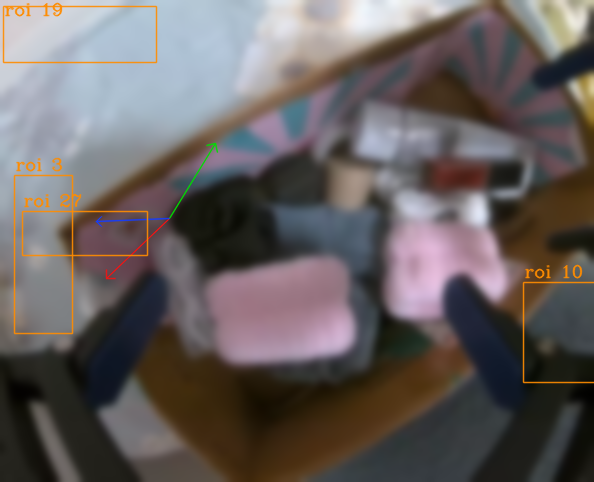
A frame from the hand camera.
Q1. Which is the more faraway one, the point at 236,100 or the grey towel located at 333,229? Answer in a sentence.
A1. My answer is the point at 236,100.

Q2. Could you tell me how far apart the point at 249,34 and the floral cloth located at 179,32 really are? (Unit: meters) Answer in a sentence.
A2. I get 0.070m.

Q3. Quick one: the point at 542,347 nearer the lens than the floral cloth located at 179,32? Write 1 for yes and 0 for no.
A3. 1

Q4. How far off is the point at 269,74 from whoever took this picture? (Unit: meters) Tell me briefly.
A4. Close to 0.236m.

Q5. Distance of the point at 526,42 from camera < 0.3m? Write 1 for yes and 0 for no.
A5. 1

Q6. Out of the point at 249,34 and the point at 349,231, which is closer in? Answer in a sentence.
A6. The point at 349,231 sits closer.

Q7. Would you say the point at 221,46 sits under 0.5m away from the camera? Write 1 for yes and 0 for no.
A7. 1

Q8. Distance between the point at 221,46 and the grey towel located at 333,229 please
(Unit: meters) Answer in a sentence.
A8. The distance is about 0.185m.

